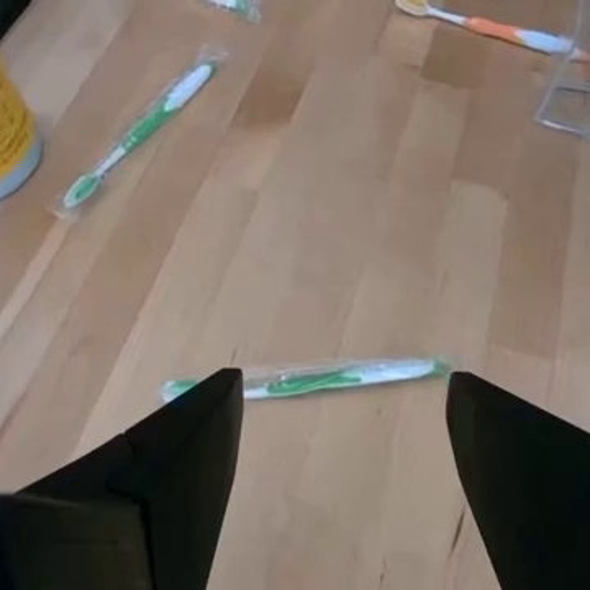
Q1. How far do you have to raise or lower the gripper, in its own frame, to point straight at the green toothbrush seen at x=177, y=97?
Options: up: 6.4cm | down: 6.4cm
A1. up: 6.4cm

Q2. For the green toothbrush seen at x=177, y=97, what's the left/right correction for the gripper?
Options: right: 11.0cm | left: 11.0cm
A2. left: 11.0cm

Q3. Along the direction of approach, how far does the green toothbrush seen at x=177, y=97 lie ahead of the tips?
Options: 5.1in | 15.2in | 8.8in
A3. 15.2in

